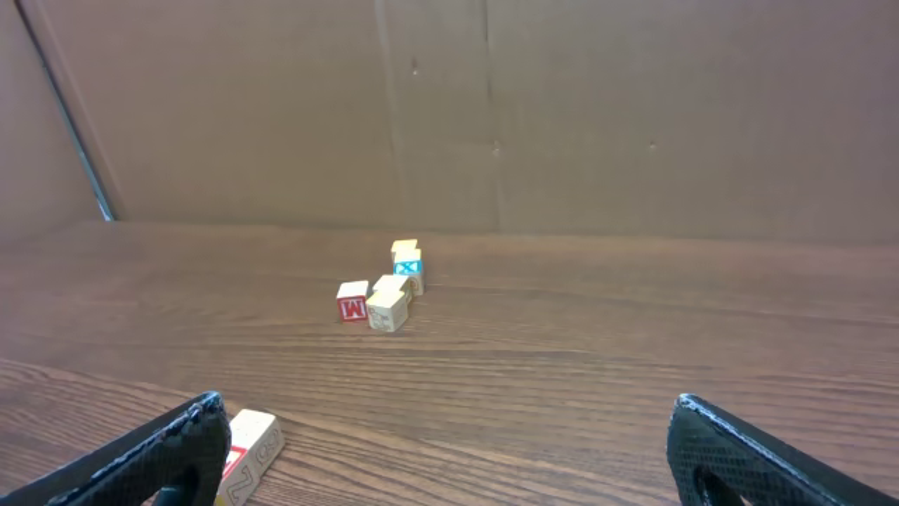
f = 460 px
### From the jaws, how far left or right is the cream cube at (388, 308)? Report lengths in centimetres.
5.7 cm to the left

### By how much should the gripper move forward to bring its tips level with the cream cube at (388, 308)? Report lengths in centimetres.
30.6 cm

